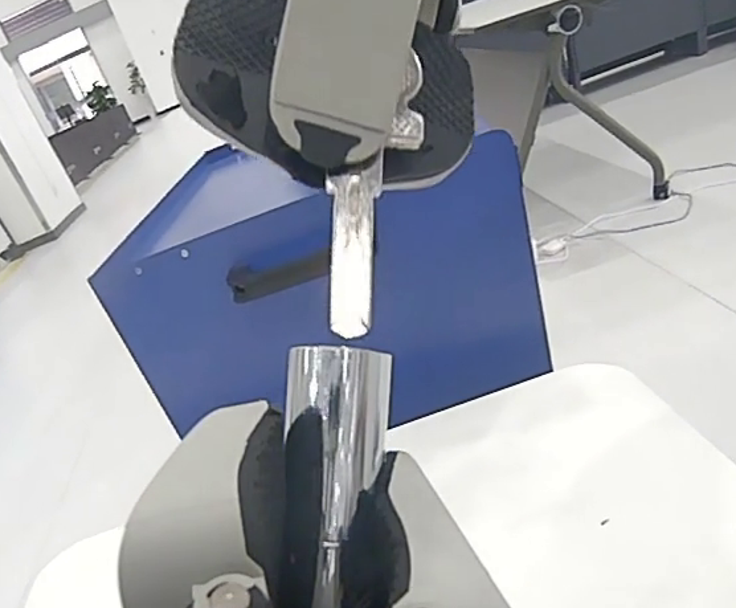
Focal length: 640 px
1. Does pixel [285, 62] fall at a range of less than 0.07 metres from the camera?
nope
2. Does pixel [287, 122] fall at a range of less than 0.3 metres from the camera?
yep
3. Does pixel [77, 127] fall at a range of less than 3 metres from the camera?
nope
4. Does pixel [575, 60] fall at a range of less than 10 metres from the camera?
yep
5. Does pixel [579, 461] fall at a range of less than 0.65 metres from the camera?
yep
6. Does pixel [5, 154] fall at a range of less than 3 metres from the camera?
nope
